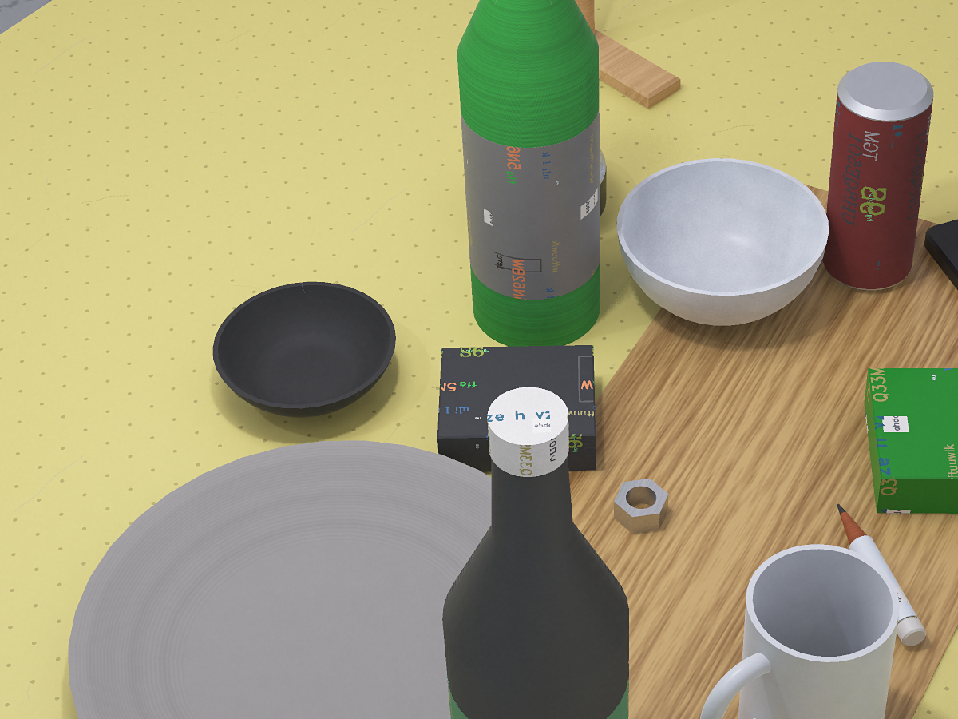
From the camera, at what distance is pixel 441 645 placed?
1.10 metres

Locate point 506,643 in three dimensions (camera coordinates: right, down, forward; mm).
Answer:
(11, 111, 846)

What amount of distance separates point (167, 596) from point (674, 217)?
394mm

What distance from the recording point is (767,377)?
1.23 m

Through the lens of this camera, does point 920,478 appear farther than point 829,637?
Yes

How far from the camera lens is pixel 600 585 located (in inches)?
33.66

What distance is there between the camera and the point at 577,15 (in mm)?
1137

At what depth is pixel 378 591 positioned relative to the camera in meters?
1.13

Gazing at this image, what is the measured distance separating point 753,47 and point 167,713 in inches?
25.48

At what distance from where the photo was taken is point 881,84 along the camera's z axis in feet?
3.96

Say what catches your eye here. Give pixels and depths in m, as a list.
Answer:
- box (504,372): 1.205 m

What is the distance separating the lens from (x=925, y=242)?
4.273ft

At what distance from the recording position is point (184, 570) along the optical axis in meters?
1.14

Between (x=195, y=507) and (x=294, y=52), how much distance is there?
0.44 meters

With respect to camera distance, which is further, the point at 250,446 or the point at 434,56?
the point at 434,56

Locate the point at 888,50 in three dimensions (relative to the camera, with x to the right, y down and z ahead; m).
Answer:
(0.276, -0.207, 1.454)

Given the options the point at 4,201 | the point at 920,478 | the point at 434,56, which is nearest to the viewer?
the point at 920,478

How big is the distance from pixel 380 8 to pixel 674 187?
0.32m
